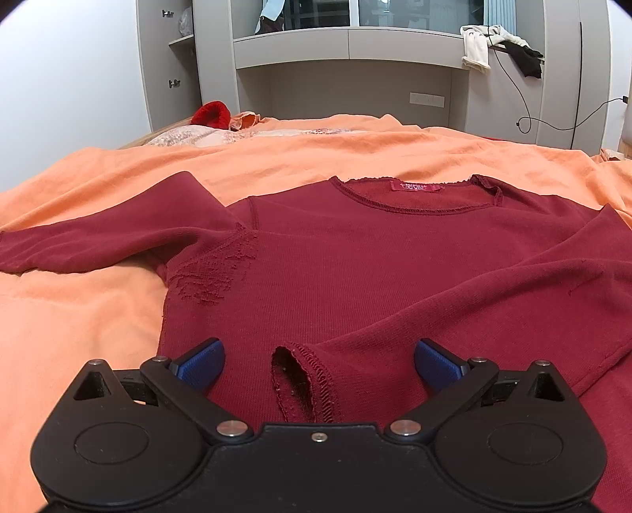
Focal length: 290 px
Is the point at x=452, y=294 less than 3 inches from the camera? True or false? false
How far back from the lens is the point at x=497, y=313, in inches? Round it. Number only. 6
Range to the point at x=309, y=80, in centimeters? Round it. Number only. 180
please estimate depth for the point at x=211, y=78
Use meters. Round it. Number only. 1.46
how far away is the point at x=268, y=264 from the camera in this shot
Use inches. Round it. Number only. 8
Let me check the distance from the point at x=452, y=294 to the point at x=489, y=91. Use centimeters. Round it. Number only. 167
